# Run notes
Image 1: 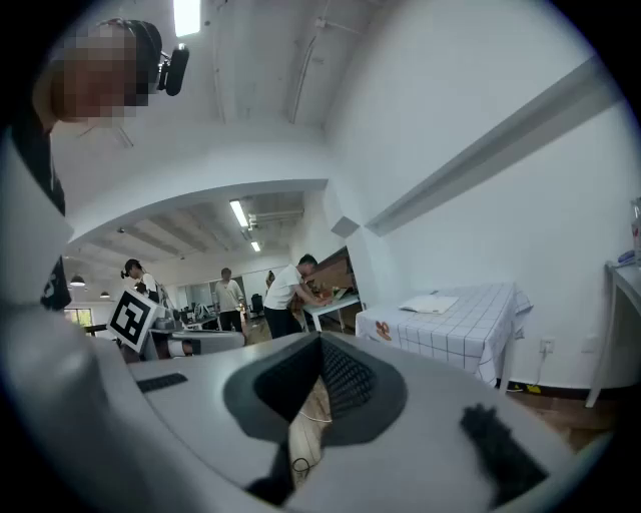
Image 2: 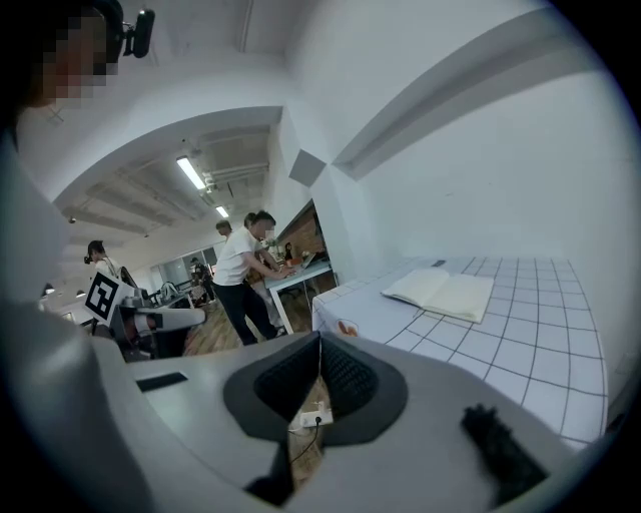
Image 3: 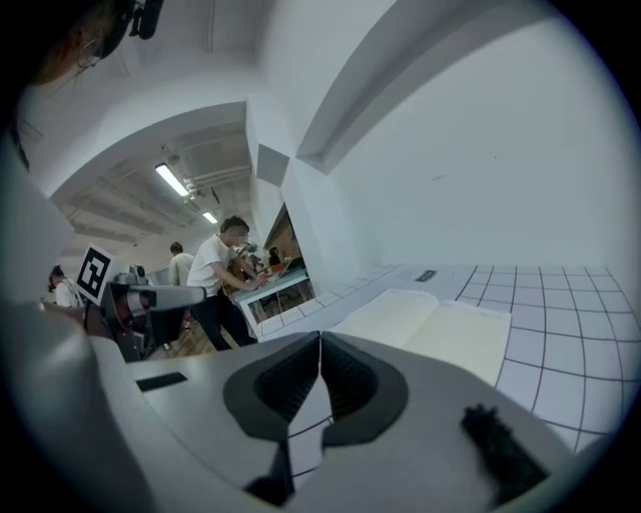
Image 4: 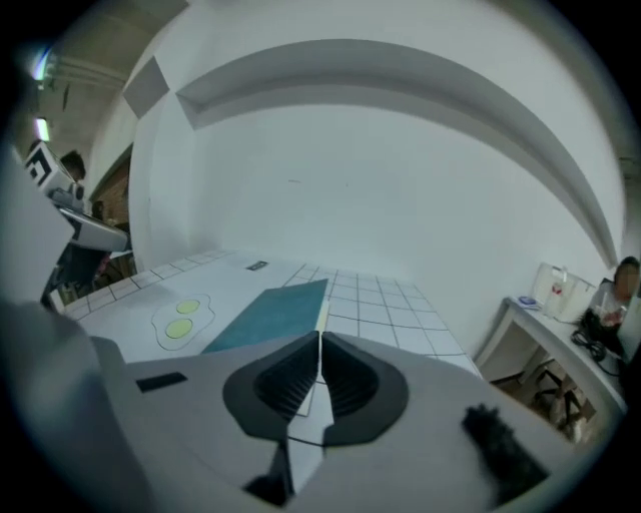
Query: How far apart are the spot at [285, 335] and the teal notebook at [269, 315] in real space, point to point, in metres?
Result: 0.06 metres
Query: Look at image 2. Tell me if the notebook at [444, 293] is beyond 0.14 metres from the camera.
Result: yes
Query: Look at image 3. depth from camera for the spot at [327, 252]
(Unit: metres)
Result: 0.85 metres
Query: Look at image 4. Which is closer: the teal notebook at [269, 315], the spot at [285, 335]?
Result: the spot at [285, 335]
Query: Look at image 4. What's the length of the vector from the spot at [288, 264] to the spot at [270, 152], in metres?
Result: 0.40 metres
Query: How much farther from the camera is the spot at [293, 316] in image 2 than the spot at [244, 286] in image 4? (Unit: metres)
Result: 1.89 metres
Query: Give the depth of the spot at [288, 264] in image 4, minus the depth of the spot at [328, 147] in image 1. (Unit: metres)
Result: -1.25 metres
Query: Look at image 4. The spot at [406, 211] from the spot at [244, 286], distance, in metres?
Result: 0.52 metres
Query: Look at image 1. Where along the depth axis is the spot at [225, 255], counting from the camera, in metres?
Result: 5.71 metres
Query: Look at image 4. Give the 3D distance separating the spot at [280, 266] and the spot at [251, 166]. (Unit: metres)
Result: 0.38 metres
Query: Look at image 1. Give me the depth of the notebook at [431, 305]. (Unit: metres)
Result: 0.69 metres
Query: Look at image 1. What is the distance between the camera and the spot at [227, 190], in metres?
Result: 1.37 metres
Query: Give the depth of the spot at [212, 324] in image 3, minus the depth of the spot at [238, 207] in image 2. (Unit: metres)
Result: -3.85 metres
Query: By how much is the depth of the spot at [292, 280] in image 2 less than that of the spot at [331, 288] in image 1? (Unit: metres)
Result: 1.86 metres
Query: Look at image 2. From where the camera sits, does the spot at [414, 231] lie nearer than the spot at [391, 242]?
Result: yes
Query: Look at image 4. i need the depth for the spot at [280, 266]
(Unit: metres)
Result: 0.50 metres
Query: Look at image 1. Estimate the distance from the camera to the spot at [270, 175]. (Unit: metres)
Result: 1.45 metres
